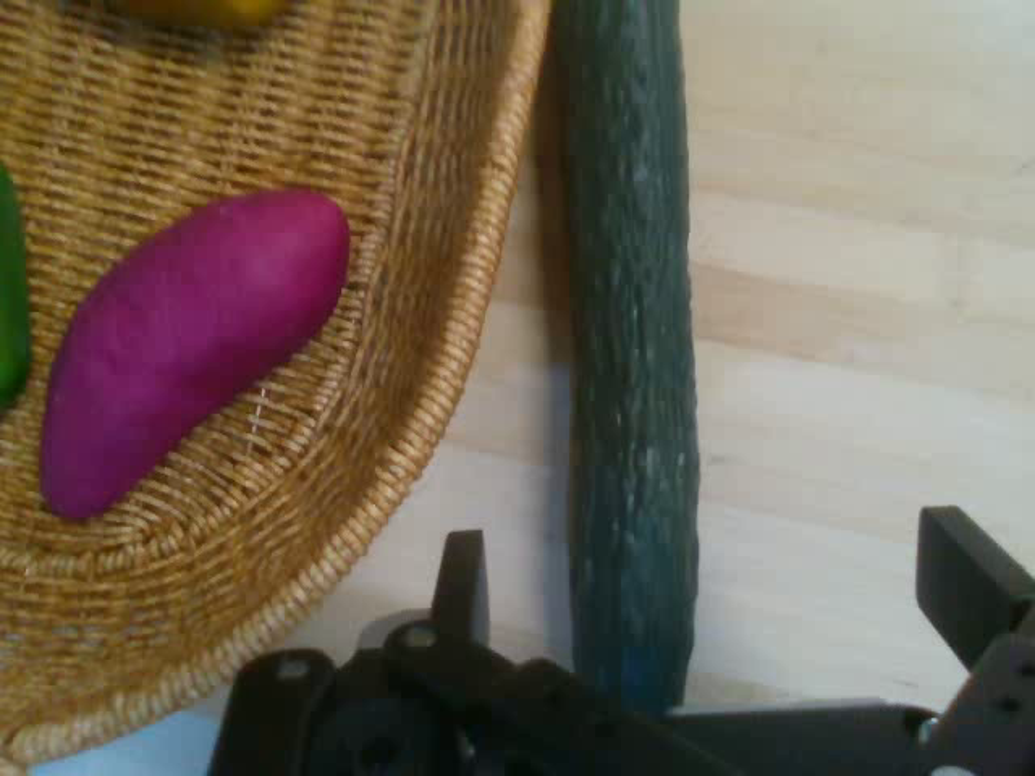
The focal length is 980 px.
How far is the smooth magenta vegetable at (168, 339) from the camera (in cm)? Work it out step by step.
Real span ~ 10.1 cm
Edge pixels: (43, 444), (333, 202)
Span in pixels = sqrt((333 - 43)**2 + (444 - 202)**2) = 378 px
Depth = focal length * real span / span in pixels = 980 * 10.1 / 378 = 26.2 cm
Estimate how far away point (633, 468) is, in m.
0.258
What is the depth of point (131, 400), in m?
0.254
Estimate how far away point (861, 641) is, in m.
0.279
